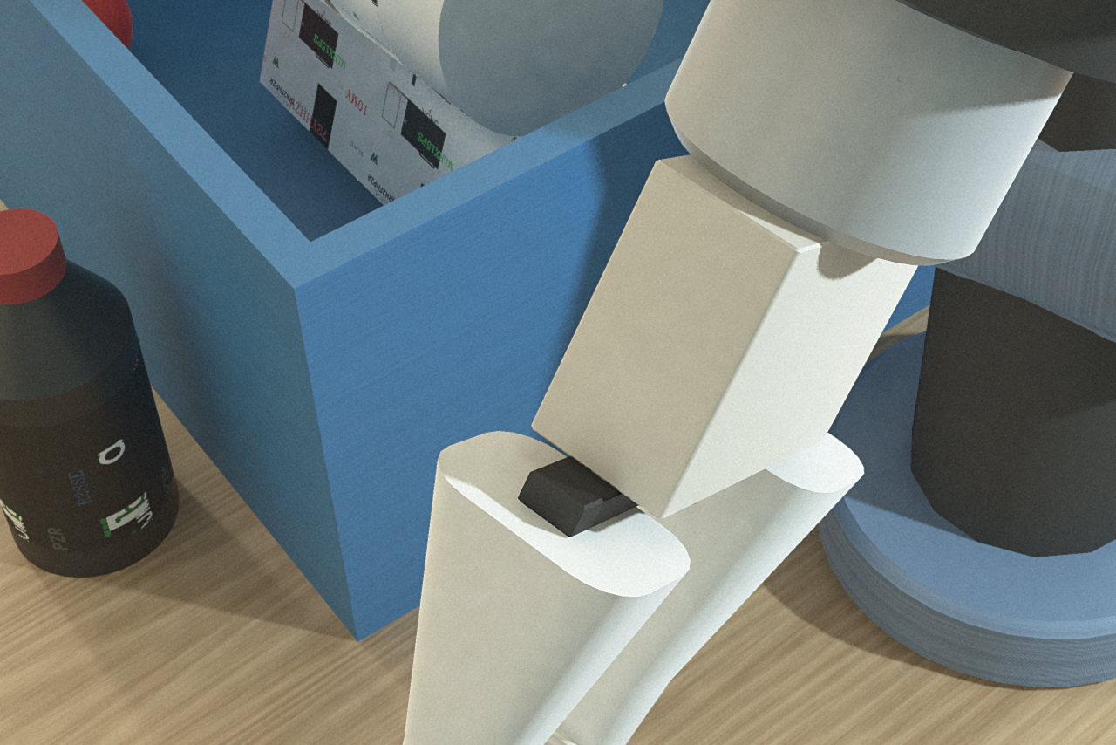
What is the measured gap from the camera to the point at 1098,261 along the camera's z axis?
0.545 metres

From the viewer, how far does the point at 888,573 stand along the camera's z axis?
66.6 cm

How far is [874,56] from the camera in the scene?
291 millimetres

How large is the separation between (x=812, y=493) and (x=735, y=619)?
1.106ft

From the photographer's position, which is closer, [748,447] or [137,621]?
[748,447]

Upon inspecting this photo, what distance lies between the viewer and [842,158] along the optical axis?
297 millimetres

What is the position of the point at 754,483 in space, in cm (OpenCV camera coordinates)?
(3.5, 2.0, 36.6)

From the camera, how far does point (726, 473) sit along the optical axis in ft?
1.084

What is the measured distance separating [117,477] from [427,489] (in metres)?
0.109

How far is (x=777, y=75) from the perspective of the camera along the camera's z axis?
11.74 inches

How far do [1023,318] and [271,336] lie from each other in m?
0.222

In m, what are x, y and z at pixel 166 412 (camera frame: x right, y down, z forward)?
(-0.148, 0.015, 0.769)

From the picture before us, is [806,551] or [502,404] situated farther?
[806,551]

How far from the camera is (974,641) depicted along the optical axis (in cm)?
65.9

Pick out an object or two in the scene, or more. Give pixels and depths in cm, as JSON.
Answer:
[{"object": "bottle", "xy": [75, 413], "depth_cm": 65.8}]

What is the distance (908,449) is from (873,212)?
40.8 cm

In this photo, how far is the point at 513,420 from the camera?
67.1 cm

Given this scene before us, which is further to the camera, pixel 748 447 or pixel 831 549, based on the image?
pixel 831 549
